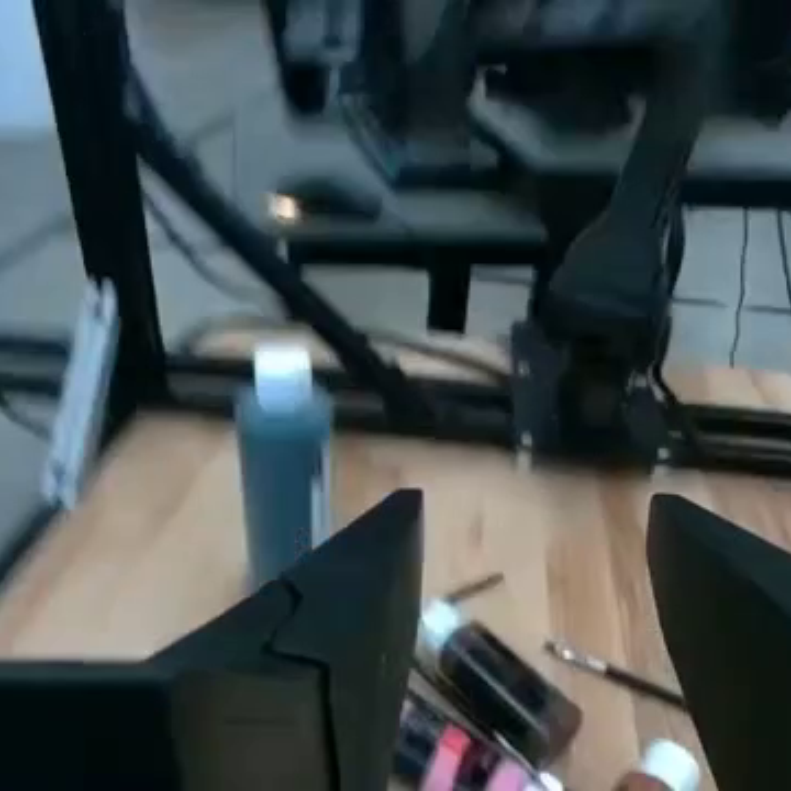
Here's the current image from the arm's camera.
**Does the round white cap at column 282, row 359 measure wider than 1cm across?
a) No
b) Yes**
b)

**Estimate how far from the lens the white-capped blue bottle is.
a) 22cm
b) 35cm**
b)

